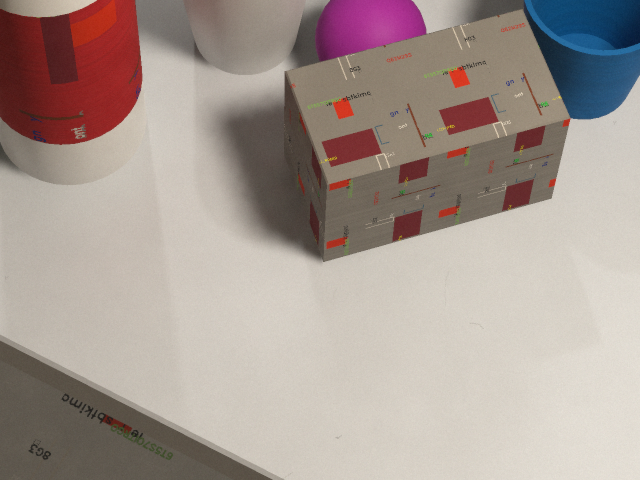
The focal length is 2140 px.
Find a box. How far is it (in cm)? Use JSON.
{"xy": [423, 134], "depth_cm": 100.2}
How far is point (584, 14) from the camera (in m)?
1.108
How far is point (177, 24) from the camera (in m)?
1.123
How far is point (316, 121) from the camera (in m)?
1.004
